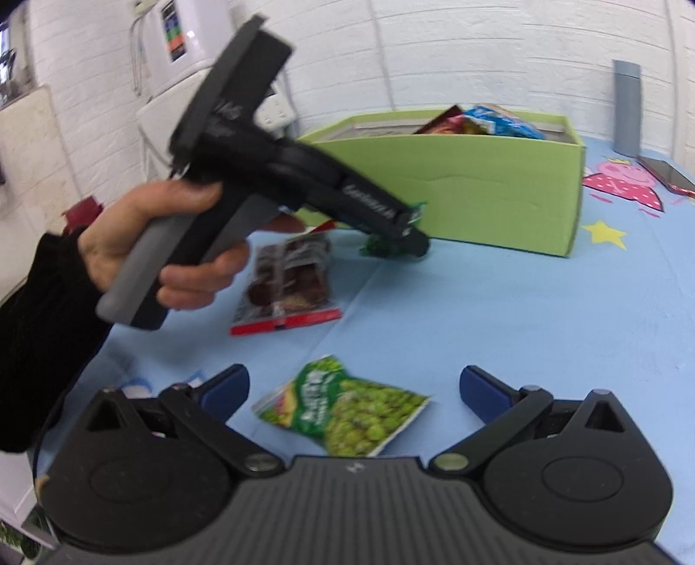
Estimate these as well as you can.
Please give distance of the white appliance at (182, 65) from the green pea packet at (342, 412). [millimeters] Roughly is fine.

886 millimeters

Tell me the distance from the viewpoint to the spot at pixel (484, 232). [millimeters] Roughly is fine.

243 millimeters

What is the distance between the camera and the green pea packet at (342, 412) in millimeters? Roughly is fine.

139 millimeters

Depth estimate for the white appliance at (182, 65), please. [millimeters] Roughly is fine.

582 millimeters

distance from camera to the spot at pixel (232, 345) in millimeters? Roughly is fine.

218 millimeters

